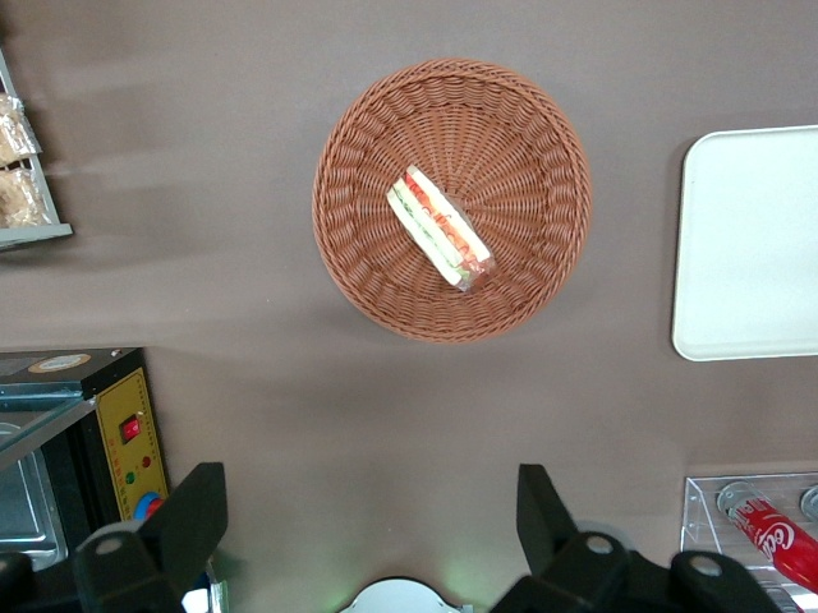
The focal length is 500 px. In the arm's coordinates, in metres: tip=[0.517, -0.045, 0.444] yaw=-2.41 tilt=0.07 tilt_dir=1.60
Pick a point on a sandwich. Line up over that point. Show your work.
Sandwich: pixel (437, 227)
Where the gripper would land: (416, 278)
Gap right in the picture ≈ 0.024 m
Gap up in the picture ≈ 0.062 m
Picture right, in the arm's axes = (cos(yaw), sin(yaw)) = (cos(-2.41), sin(-2.41)) = (-0.744, -0.668)
Picture up, in the arm's axes = (-sin(yaw), cos(yaw)) = (0.668, -0.744)
Move = gap right × picture right + gap up × picture up = 0.024 × (-0.744, -0.668) + 0.062 × (0.668, -0.744) = (0.024, -0.062) m
Goal = tip + move = (0.517, -0.045) + (0.024, -0.062) = (0.541, -0.107) m
Length of the move = √(0.024² + (-0.062)²) = 0.066 m
Lined up before the move (within 0.02 m)? 0.066 ≥ 0.02, so no
